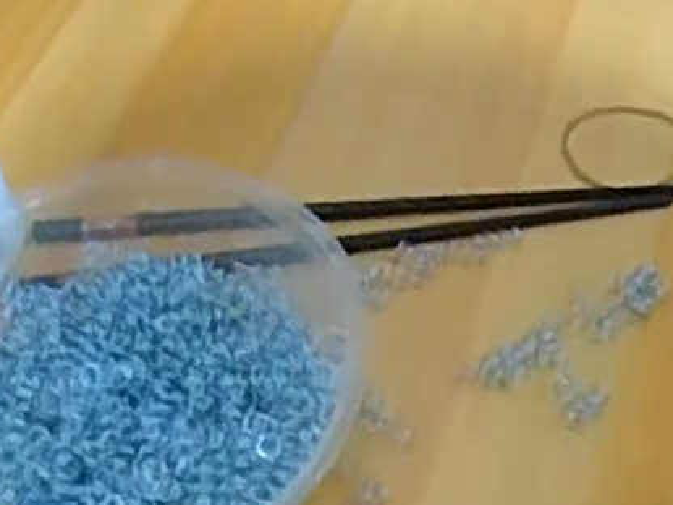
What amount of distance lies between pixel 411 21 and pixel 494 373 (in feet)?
0.582

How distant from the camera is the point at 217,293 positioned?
1.265 feet

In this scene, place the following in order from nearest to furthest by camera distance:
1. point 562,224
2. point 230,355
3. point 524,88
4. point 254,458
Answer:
point 254,458
point 230,355
point 562,224
point 524,88

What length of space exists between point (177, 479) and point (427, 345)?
3.92 inches

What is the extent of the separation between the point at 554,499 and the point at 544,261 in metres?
0.090

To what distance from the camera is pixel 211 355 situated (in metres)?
0.368

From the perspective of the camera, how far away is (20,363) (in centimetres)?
36.8

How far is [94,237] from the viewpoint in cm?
43.7

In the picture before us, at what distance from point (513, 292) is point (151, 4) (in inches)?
8.52

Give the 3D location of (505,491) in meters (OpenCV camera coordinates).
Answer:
(0.051, 0.072, 0.361)

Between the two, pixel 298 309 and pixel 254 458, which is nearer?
pixel 254 458

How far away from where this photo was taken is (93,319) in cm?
38.0

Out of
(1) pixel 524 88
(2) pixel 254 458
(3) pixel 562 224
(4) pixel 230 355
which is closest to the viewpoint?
(2) pixel 254 458

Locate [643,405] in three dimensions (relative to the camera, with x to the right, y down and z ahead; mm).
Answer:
(96, 48, 373)

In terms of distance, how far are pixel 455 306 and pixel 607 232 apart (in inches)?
2.51

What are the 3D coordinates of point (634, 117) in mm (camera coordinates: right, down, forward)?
(115, -52, 454)

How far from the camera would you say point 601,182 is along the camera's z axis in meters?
0.435

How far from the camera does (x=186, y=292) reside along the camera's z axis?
1.264 feet

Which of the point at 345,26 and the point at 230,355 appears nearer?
the point at 230,355

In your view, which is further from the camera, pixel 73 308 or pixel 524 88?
pixel 524 88

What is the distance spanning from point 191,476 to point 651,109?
233mm

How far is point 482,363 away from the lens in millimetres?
385

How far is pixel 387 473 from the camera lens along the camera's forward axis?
1.199 ft
